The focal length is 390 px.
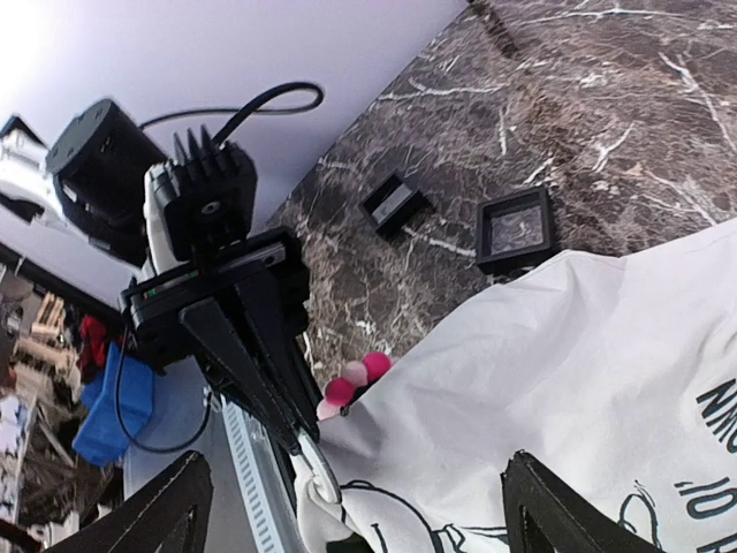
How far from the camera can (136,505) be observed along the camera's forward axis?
6.3 cm

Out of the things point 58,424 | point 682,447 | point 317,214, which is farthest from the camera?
point 58,424

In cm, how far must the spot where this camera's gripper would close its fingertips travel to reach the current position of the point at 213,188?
9.7

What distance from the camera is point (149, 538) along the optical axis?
2.33 inches

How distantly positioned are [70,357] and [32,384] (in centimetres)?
217.0

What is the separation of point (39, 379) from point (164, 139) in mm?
3002

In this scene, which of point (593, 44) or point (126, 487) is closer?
point (593, 44)

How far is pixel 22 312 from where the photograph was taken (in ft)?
2.29

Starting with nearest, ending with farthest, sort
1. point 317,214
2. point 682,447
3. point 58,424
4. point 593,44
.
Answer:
point 682,447 < point 593,44 < point 317,214 < point 58,424

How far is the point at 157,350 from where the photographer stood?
0.18 metres

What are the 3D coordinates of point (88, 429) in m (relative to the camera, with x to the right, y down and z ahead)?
(-0.530, 0.298, 0.610)

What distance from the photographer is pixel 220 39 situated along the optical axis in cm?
56.5

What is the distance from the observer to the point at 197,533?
0.08m

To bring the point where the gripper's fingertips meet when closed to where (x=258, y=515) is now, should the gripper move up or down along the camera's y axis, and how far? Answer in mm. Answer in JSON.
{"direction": "down", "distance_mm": 206}

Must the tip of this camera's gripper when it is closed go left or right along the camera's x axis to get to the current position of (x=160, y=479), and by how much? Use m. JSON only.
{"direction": "left", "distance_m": 0.045}

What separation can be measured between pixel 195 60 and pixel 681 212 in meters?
0.70

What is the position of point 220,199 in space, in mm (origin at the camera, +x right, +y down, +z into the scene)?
(-48, -27, 129)

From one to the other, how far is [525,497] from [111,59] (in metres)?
0.75

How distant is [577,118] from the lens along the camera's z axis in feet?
1.13

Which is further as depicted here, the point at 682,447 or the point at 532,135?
the point at 532,135

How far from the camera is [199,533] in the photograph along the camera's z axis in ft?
0.27

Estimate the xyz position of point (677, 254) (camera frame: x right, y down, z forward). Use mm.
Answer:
(230, -17, 219)

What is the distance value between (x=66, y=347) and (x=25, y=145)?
1037 mm

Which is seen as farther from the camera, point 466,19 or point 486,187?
point 466,19

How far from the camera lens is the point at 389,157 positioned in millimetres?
540

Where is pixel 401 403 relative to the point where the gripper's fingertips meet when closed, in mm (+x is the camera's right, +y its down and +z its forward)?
(20, 7, 83)

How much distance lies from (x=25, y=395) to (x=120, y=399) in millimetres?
2991
